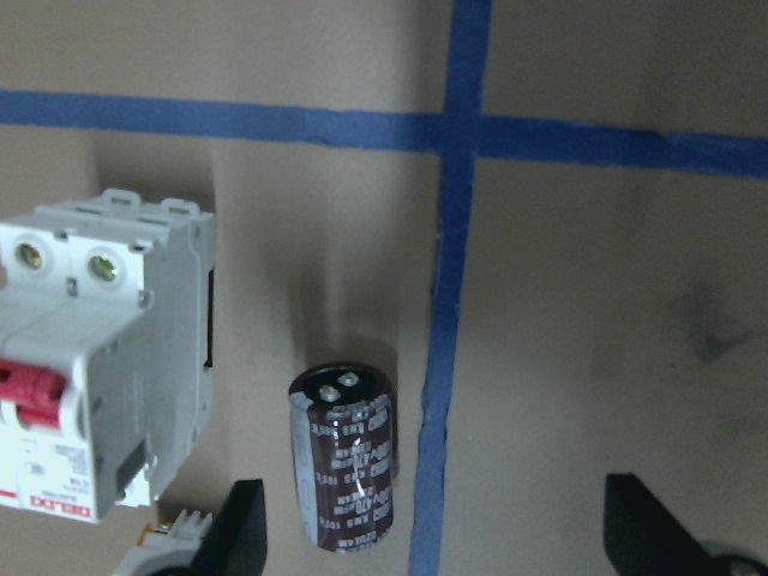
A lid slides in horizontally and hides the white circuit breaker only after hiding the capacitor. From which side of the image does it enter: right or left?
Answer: right
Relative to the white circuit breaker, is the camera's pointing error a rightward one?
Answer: yes
